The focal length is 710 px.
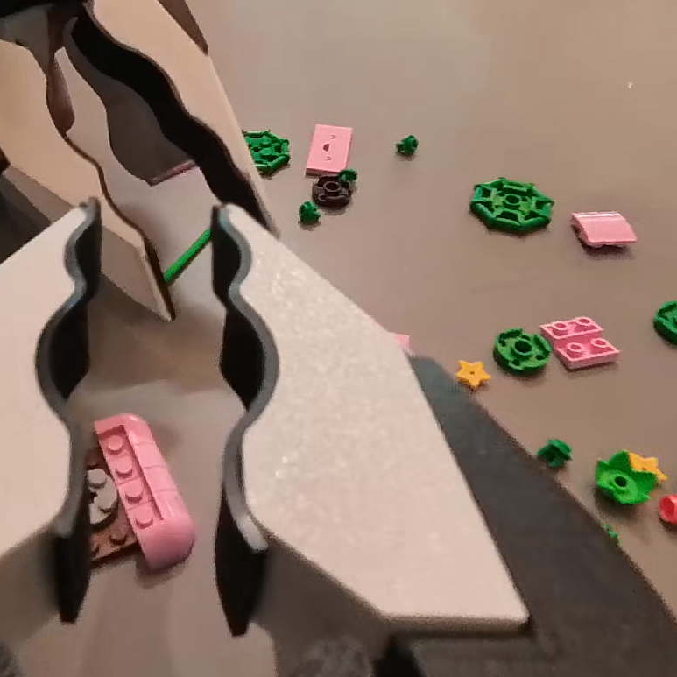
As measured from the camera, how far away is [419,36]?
376mm

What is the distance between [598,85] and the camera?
0.36 m

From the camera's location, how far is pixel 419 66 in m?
0.36

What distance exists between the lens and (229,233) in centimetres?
11.9

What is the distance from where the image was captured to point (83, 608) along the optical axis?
0.582ft

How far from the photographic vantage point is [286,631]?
3.09 inches

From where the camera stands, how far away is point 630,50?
38.1cm
